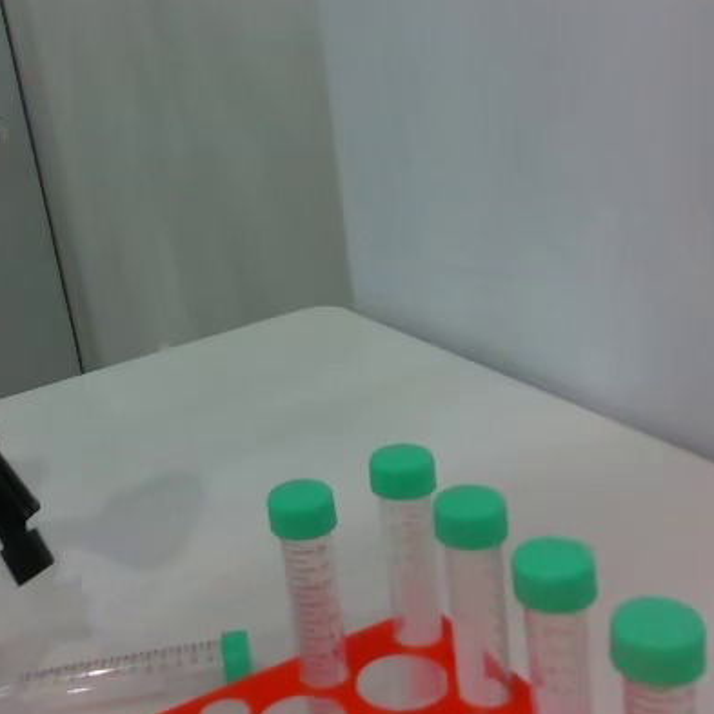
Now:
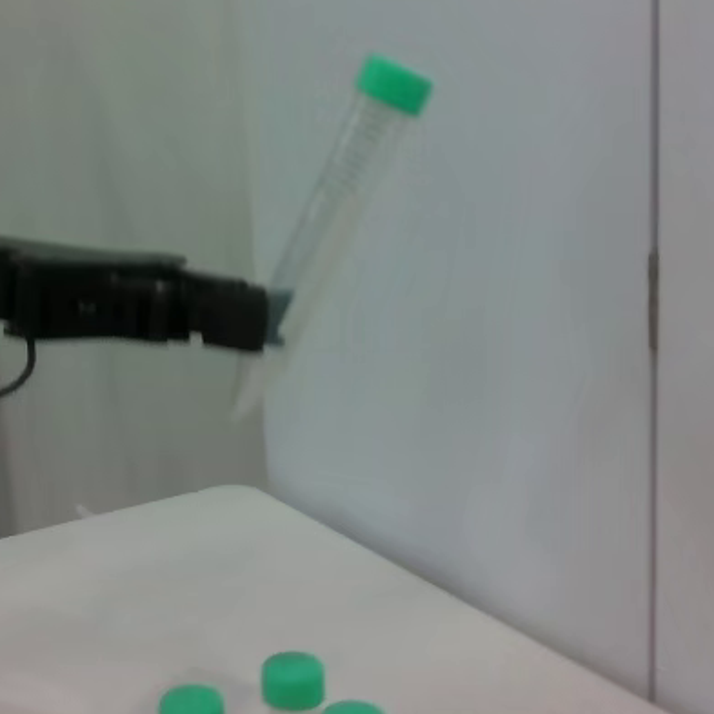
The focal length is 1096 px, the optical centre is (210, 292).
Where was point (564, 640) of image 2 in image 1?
[669, 429]
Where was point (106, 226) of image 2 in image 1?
[165, 54]
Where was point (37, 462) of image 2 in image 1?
[116, 302]
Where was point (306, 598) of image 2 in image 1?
[398, 406]
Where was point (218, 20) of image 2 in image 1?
out of view
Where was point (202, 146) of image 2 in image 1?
out of view
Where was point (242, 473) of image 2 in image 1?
[322, 295]
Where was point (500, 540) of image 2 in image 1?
[599, 335]
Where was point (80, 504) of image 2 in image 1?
[162, 339]
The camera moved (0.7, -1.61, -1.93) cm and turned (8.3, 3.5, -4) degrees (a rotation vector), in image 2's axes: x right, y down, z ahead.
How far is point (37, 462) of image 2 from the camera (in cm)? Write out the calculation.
Same point in image 1: (116, 302)
Lens distortion: small
Corrected for the turn = (116, 302) rotated by (-8.3, -3.5, 4) degrees = (40, 454)
Parallax in y = 454 − 462 = -8 px, too small to triangulate
Depth ≈ 185.2 cm
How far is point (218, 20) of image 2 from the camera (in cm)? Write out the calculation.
Same point in image 1: out of view, so can't triangulate
Depth ≈ 109.9 cm
